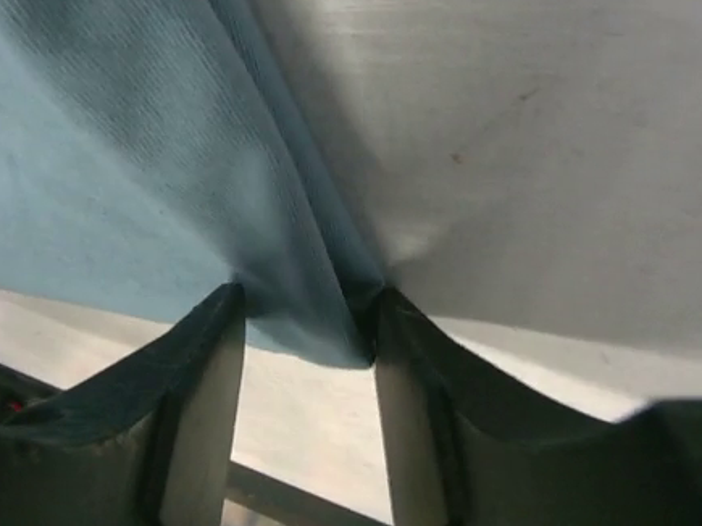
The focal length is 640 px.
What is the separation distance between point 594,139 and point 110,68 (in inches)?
2.99

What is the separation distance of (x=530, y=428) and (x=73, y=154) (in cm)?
10.8

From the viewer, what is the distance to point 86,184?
13.9 cm

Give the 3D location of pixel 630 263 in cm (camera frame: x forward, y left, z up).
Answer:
(10.5, -4.6, 0.0)

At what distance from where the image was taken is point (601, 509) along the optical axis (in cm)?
4.2

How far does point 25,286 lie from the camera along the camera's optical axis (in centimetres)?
21.0

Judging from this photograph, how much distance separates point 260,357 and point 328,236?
0.107 m

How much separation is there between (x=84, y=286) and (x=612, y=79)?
0.161 metres

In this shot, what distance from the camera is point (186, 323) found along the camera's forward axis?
11.3 centimetres

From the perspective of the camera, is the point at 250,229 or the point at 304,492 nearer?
the point at 250,229

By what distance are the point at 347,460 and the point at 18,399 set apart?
0.389 meters

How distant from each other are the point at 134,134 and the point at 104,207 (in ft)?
0.130

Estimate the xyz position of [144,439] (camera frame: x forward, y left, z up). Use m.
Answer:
(0.064, 0.021, -0.018)

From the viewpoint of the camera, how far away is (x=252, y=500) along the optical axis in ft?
1.614

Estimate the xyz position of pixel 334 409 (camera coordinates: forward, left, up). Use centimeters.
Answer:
(23.3, 0.6, -5.3)

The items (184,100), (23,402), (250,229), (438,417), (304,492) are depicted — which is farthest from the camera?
(23,402)

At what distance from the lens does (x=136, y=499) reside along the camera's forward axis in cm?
6.1

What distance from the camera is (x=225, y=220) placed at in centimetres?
12.3

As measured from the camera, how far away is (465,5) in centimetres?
7.8

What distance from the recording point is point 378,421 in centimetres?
22.5

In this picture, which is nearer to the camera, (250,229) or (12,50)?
(12,50)

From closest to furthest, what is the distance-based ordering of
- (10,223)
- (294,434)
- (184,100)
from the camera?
(184,100), (10,223), (294,434)

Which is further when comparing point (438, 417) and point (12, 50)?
point (12, 50)
